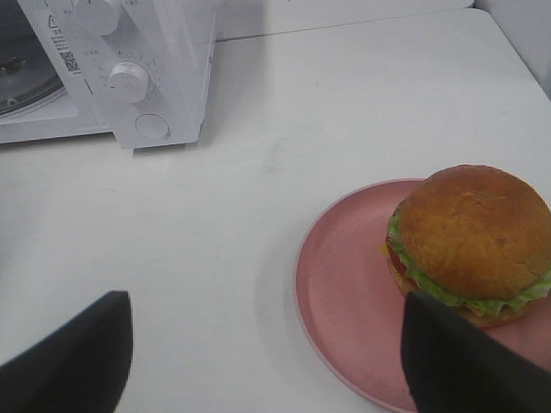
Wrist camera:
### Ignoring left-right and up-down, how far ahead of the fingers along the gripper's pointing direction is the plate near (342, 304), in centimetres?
22.4 centimetres.

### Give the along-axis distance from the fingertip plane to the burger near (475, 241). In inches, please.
6.6 inches.

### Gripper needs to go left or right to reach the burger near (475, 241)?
Right.

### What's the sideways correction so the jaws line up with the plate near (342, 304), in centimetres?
Right by 6.6 centimetres.

